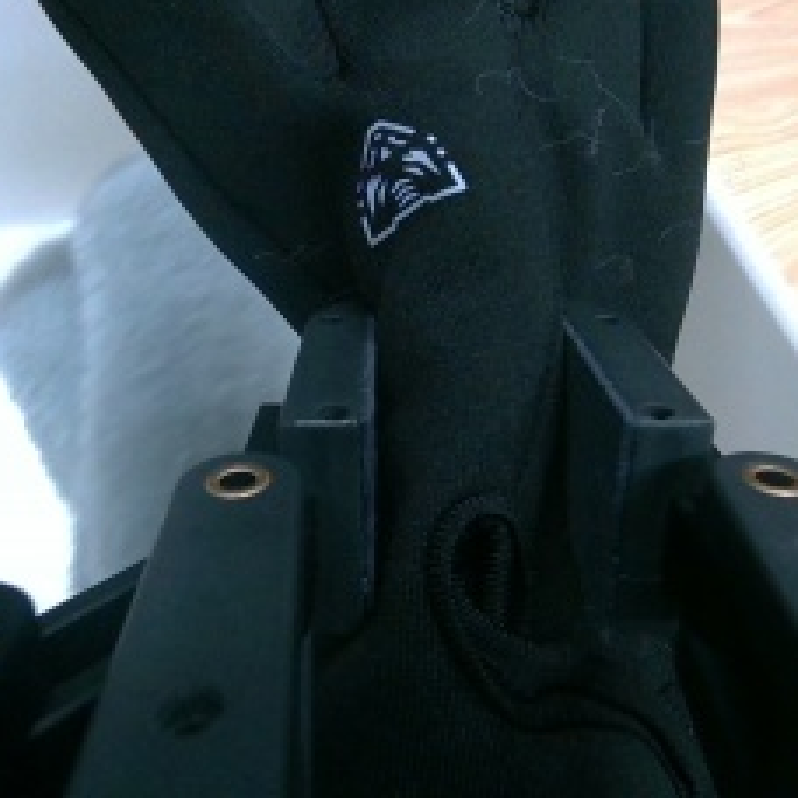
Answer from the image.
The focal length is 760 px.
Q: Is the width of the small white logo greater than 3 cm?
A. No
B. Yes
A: A. No
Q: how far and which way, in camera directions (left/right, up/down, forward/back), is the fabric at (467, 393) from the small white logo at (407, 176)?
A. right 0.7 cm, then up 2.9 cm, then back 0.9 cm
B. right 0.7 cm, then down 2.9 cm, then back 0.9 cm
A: B. right 0.7 cm, then down 2.9 cm, then back 0.9 cm
